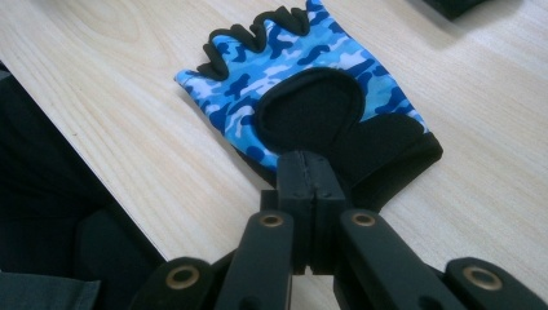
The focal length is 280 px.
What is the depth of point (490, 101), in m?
0.141
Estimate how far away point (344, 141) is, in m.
0.114
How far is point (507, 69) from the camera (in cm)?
14.8
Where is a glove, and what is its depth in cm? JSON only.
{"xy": [294, 91], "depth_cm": 13.7}
